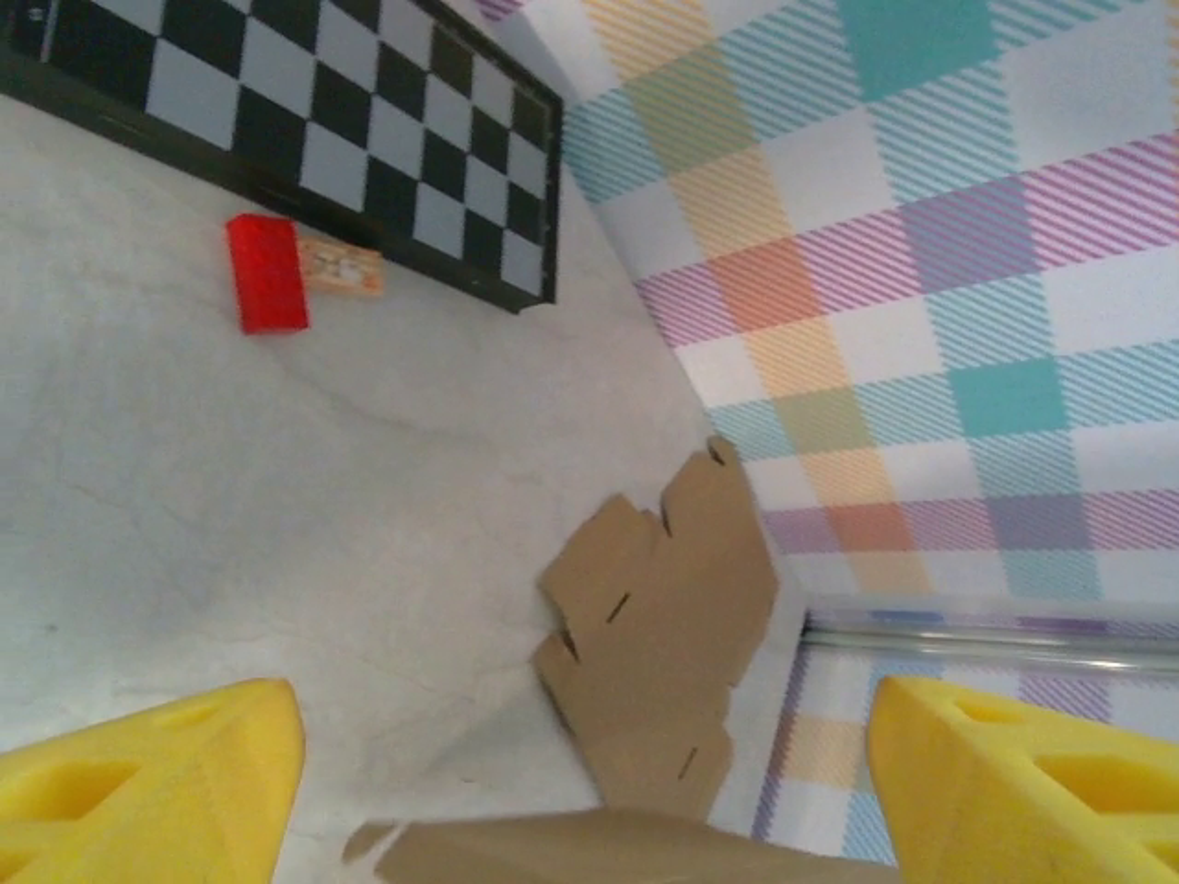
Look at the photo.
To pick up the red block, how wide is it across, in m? 0.034
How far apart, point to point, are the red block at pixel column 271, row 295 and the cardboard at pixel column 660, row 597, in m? 0.452
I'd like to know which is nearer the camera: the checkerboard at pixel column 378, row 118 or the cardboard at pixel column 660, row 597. checkerboard
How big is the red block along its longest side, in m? 0.064
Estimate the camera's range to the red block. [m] 0.399
